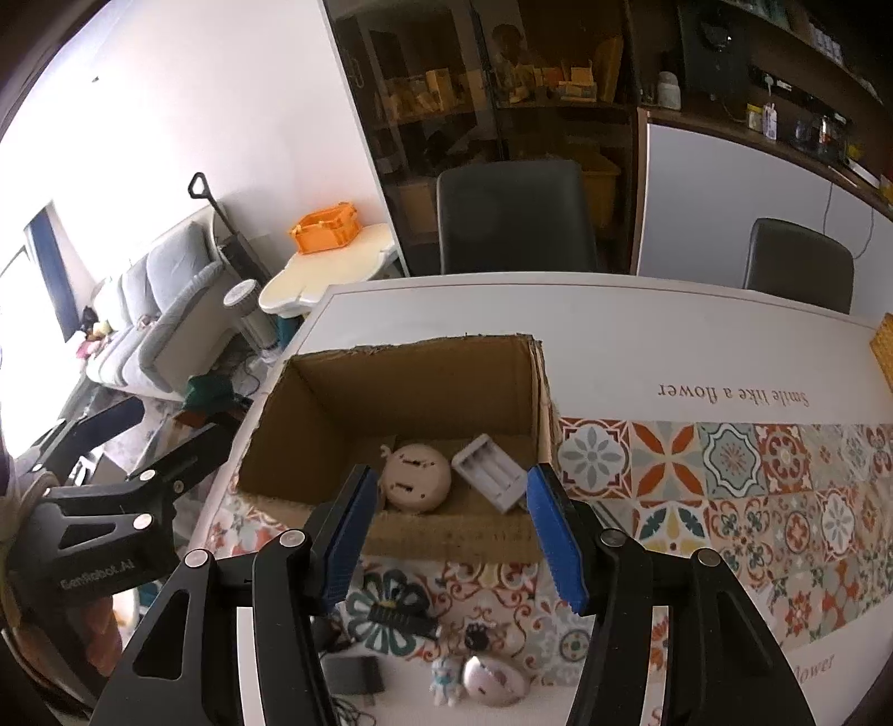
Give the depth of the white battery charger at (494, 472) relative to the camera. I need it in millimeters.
Approx. 339 mm.
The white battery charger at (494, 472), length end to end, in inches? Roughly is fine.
Approx. 3 in.
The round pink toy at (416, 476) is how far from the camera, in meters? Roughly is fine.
Approx. 0.33 m.
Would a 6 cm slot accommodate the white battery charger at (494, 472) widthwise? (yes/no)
Yes.
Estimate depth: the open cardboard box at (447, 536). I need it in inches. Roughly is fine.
Approx. 8 in.
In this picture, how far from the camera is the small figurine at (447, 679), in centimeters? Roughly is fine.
Approx. 22 cm.
